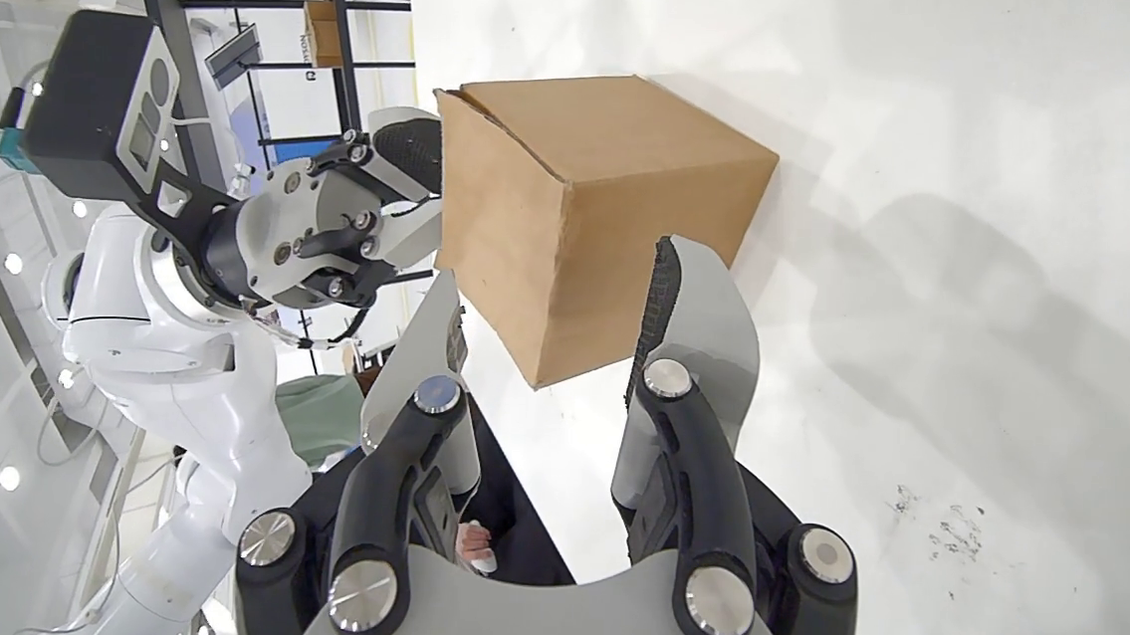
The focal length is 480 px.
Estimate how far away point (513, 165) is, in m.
0.14
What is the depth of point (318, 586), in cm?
6.7
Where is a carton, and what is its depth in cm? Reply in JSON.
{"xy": [589, 196], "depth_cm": 12.5}
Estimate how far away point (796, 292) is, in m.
0.15
